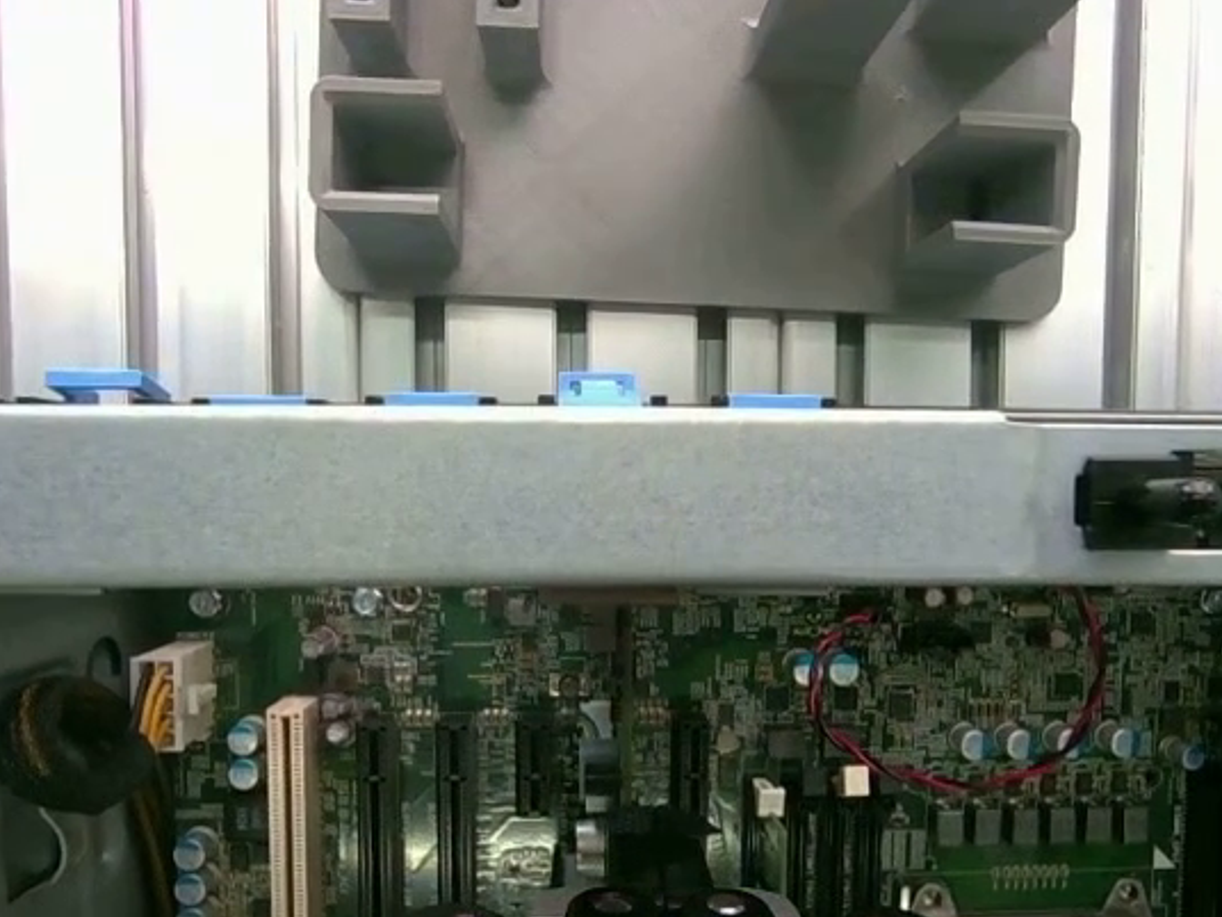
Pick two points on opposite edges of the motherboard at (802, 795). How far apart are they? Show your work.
Real size: about 27.4 cm
Endpoints: (175, 791), (1187, 799)
Size in pixels = sqrt((1187 - 175)^2 + (799 - 791)^2) = 1012 px
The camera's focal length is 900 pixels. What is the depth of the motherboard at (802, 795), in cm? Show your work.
Depth = focal length * real size / size in pixels = 900 * 27.4 / 1012 = 24.4 cm
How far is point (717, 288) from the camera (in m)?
0.250
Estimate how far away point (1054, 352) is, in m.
0.260
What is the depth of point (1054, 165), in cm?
21.3
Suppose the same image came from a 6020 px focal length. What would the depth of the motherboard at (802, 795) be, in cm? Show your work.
Depth = focal length * real size / size in pixels = 6020 * 27.4 / 1012 = 163.0 cm
